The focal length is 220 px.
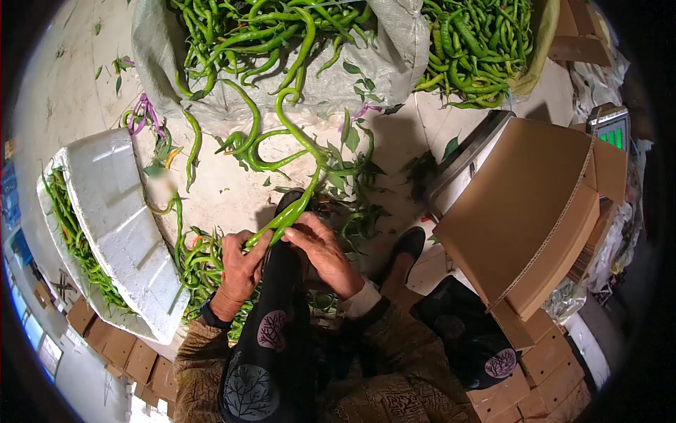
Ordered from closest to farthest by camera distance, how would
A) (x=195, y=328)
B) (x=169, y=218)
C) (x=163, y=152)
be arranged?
(x=195, y=328) → (x=163, y=152) → (x=169, y=218)

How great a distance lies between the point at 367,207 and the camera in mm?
505

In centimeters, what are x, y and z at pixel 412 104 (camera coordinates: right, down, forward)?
(18.2, -21.1, 42.4)

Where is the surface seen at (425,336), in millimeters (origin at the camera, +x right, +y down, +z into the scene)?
(147, 212, 262)

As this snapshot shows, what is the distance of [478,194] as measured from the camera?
0.370 m

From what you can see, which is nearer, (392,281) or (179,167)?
(179,167)

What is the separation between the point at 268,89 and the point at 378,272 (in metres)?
0.556

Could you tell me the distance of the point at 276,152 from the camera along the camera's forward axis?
1.484 ft

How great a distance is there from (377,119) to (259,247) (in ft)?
1.133

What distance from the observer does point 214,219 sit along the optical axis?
504 mm

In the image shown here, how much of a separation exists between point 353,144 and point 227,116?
0.919 feet

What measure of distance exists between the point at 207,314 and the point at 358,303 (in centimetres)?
27.6

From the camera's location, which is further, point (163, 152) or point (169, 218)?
point (169, 218)

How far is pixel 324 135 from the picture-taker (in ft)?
1.468

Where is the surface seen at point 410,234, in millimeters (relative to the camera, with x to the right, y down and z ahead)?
(220, 96, 560)

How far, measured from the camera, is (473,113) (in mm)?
442

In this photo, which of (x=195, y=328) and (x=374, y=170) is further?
(x=374, y=170)

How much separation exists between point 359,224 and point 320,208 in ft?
0.328

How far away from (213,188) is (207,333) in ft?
1.089

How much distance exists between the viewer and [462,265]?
0.323 m

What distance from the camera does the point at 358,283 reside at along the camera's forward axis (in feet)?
1.036

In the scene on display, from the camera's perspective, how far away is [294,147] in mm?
448

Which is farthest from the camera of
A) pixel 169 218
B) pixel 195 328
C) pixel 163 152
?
pixel 169 218
